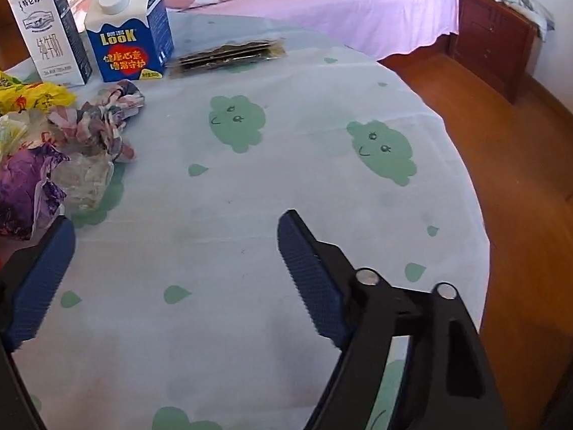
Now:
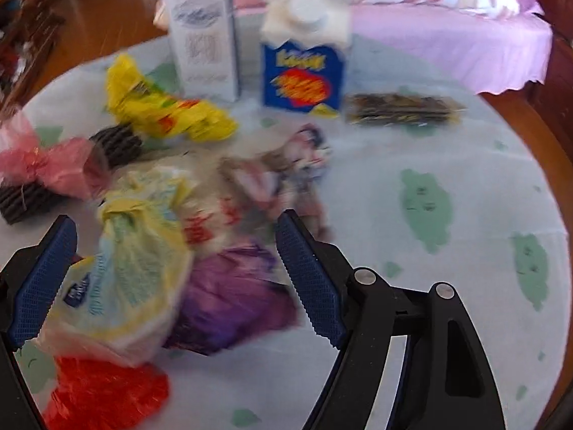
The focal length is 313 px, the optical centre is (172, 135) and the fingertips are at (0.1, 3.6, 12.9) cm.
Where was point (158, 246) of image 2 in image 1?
out of view
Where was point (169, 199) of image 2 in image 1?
[3, 134]
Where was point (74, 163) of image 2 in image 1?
out of view
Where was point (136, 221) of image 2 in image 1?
out of view
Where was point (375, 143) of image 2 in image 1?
[193, 85]
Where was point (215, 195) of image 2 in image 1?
[38, 131]
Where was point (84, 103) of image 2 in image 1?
out of view
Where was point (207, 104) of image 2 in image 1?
[50, 84]
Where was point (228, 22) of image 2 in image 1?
[61, 22]
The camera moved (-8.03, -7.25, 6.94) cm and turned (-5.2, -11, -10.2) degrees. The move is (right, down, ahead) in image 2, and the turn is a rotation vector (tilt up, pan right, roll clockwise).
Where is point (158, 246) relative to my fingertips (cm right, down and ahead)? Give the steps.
In image 1: out of view, so can't triangulate
Depth ≈ 13.1 cm
Right of the camera ≈ -0.6 cm
Down from the camera ≈ 4.9 cm
From the fingertips = (right, down, depth) - fingertips = (-0.6, 4.9, 13.1) - (0.1, 3.6, 12.9) = (-0.7, 1.3, 0.2) cm
Would closing now pinch that exact spot? maybe
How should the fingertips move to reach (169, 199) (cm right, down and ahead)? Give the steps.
In image 1: (3, 134)
Lens distortion: significant, but it mostly cancels in the depth
Corrected for the turn = (3, 134) rotated by (5.2, 11, 10.2) degrees = (78, 84)
Shift in y = 84 - 199 = -115 px
Pixels from centre = 84 - 135 = -51 px
Depth = (focal length * move down - pixels from centre * move ahead) / shift = (313 * (-7.25) - (-51) * 6.94) / (-115) = (-2269.25 - (-353.94)) / (-115) = -1915.31 / (-115) = 16.7 cm
Right of the camera = (x - centre x) * depth / focal length = (169 - 172) * 16.7 / 313 = -0.2 cm
Down from the camera = (y - centre y) * depth / focal length = (199 - 135) * 16.7 / 313 = 3.4 cm
From the fingertips = (right, down, depth) - fingertips = (-0.2, 3.4, 16.7) - (0.1, 3.6, 12.9) = (-0.3, -0.2, 3.8) cm
Would closing now pinch that exact spot? no
